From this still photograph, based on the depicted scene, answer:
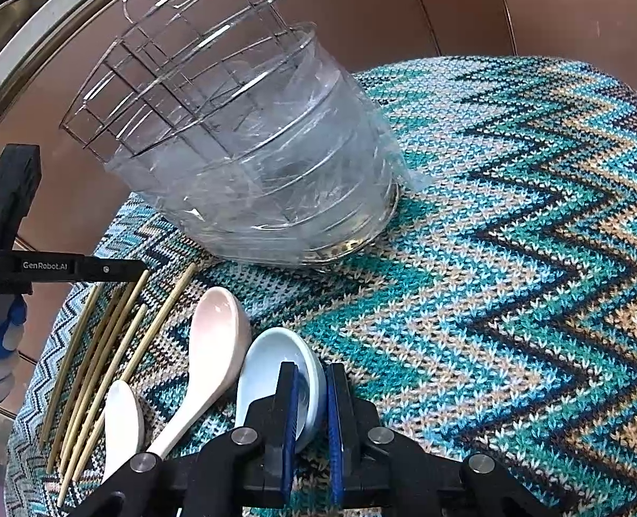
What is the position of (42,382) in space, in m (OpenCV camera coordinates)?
(-0.329, 0.138, 0.262)

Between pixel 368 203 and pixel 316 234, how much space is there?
0.090ft

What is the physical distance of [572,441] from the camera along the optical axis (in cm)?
7.2

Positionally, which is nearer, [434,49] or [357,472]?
[357,472]

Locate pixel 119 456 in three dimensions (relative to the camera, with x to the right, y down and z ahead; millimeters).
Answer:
(-115, 111, 136)

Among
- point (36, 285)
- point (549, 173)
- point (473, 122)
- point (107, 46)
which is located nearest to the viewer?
point (549, 173)

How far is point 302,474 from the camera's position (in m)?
0.102

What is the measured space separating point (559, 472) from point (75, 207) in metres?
0.618

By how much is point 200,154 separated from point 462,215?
124mm

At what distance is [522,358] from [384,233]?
0.091 m

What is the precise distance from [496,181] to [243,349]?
0.153 m

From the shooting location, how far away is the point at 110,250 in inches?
13.33

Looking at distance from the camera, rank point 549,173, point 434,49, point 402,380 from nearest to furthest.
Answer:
point 402,380 < point 549,173 < point 434,49

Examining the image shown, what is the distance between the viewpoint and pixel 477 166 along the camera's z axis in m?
0.165

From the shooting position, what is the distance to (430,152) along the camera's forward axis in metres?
0.189

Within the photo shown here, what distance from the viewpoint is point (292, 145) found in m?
0.115

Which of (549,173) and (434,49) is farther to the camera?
(434,49)

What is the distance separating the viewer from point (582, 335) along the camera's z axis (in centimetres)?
9.1

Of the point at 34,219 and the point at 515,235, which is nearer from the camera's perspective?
the point at 515,235

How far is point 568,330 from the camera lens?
9.5cm

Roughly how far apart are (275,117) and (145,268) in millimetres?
200

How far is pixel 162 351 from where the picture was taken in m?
0.186

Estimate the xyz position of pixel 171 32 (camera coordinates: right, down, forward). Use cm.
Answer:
(-20.9, -33.8, 35.9)
